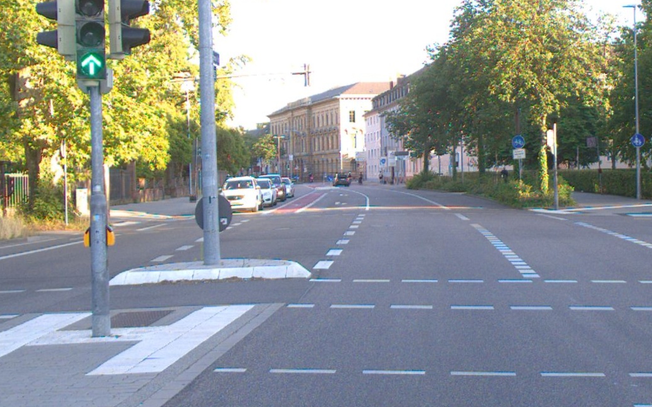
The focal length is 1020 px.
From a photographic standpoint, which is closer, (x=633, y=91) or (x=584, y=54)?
(x=584, y=54)

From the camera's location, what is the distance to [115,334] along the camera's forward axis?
10234mm

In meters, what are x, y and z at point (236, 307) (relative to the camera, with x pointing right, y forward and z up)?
(-1.02, 12.07, -1.15)

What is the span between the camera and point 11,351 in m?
9.80

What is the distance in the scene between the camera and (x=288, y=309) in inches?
464

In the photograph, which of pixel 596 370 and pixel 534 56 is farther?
pixel 534 56

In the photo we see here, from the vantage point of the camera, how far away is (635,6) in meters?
45.8

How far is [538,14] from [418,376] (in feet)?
123

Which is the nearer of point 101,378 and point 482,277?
point 101,378

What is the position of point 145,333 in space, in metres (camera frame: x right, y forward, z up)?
(-1.75, 10.32, -1.21)

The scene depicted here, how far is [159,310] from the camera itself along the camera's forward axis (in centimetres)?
1232

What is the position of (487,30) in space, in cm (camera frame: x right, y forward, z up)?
(678, 4243, 695)

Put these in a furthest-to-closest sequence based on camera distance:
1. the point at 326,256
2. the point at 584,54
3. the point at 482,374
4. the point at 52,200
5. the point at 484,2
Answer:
the point at 484,2
the point at 584,54
the point at 52,200
the point at 326,256
the point at 482,374

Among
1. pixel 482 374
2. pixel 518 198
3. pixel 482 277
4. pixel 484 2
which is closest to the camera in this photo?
pixel 482 374

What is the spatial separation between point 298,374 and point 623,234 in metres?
18.1

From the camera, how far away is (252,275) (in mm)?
15538

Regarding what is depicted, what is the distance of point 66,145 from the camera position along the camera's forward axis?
122ft

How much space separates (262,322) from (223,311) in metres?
1.04

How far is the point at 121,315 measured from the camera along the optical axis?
12.0 metres

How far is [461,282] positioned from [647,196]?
34.8 metres

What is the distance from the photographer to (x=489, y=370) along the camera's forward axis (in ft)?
26.4

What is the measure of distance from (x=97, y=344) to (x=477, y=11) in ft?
139

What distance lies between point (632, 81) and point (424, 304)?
43157 mm
